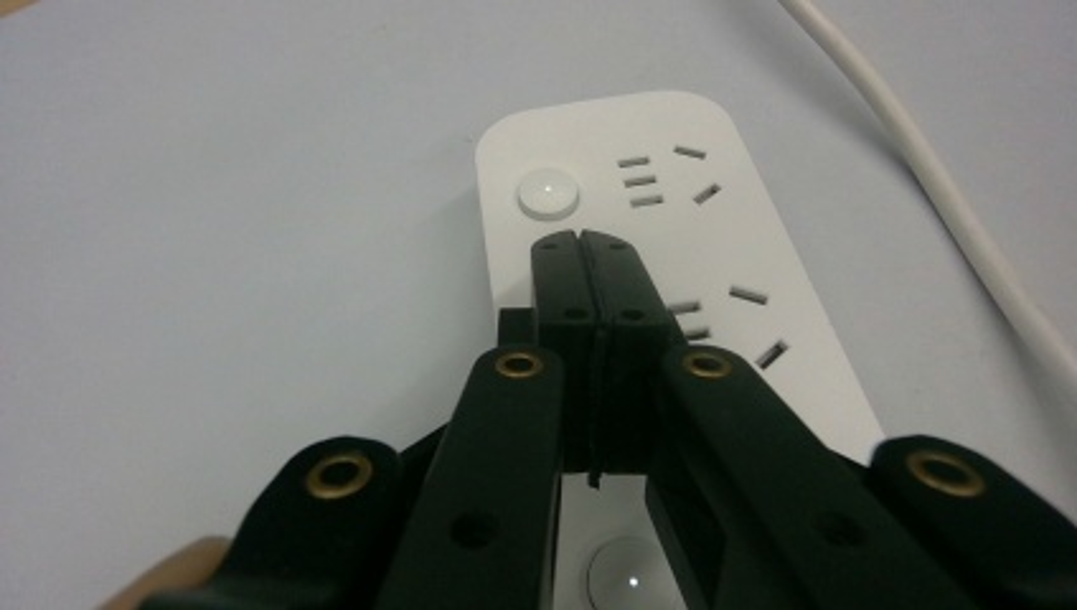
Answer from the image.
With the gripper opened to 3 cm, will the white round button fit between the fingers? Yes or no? yes
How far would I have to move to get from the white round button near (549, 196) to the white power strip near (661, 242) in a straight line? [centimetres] about 2.9 cm
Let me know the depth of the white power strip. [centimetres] about 12.6 cm
